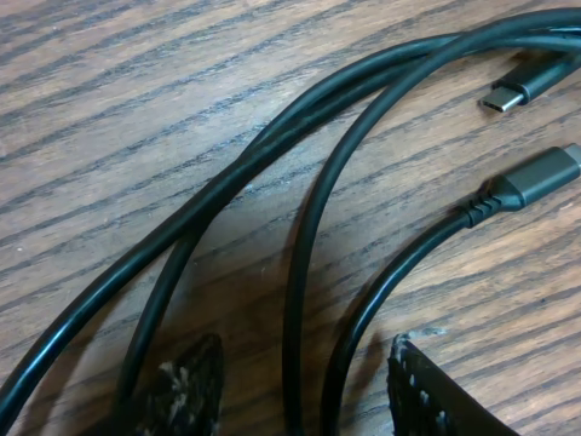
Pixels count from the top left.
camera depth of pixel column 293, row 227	10cm
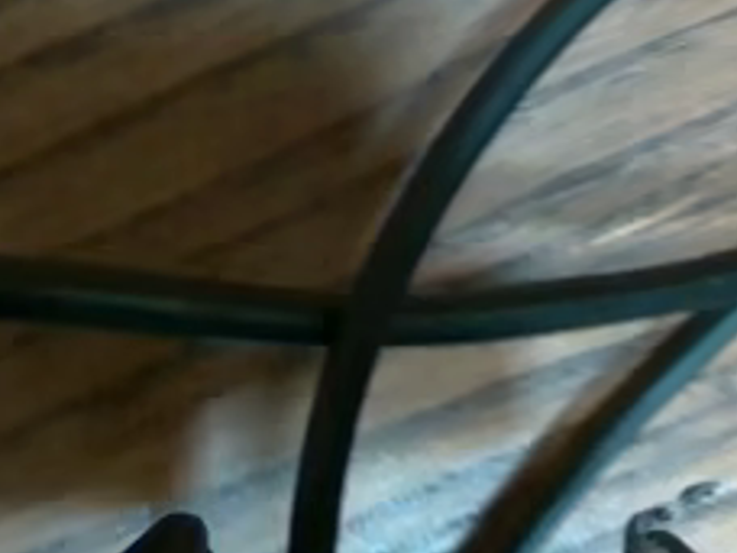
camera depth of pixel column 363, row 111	10cm
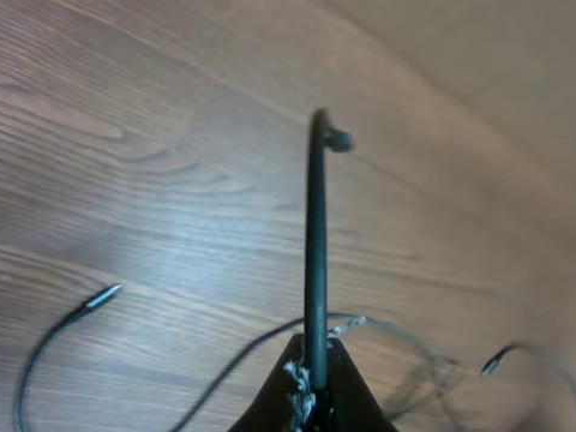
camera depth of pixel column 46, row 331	32cm
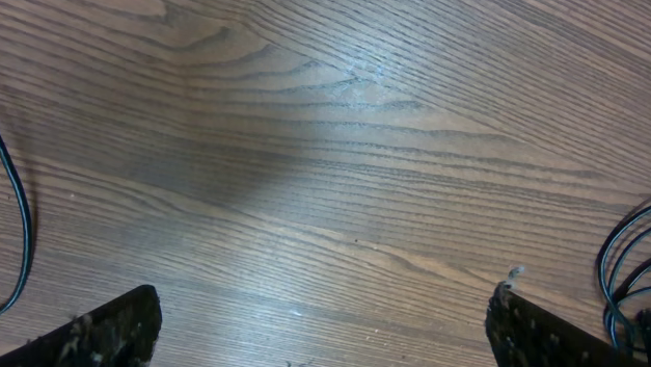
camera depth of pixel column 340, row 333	31cm
